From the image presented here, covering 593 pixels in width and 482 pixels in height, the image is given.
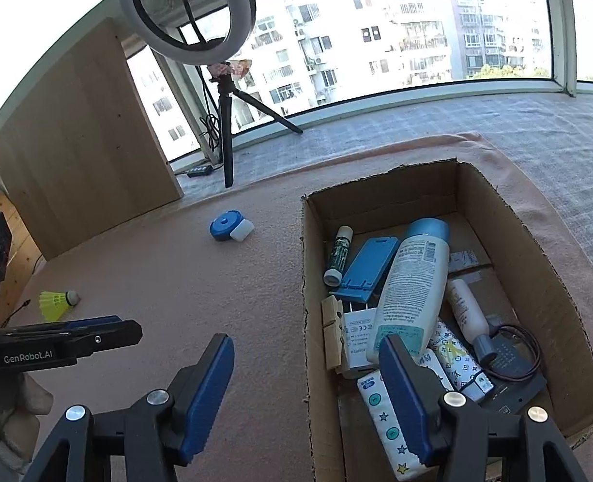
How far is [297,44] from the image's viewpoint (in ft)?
1.708

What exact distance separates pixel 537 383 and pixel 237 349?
254 mm

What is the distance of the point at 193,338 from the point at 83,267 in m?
0.422

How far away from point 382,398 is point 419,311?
2.43 inches

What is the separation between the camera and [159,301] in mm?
351

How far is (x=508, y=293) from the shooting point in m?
0.203

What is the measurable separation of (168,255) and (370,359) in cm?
34.4

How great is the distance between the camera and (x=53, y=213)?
1.900 ft

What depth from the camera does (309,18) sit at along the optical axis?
1.584 feet

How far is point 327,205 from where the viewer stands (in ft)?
0.968

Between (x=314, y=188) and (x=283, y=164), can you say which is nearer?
(x=314, y=188)

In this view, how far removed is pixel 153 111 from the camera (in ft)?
1.935

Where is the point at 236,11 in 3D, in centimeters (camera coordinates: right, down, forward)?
(-8.0, -30.3, 30.3)

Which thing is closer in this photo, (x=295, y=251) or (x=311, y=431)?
(x=311, y=431)

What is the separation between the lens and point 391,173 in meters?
0.273

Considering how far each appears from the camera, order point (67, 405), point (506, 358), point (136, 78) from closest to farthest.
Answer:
1. point (506, 358)
2. point (67, 405)
3. point (136, 78)

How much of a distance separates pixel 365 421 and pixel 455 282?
12.6cm

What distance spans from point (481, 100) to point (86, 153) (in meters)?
0.840

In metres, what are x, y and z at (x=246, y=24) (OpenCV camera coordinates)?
(-0.071, -0.300, 0.330)

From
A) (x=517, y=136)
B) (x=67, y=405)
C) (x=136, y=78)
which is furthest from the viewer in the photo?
(x=136, y=78)

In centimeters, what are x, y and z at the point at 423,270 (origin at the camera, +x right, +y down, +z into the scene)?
(9.4, 2.1, 20.6)

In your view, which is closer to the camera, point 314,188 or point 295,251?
point 295,251

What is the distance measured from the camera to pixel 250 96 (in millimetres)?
497
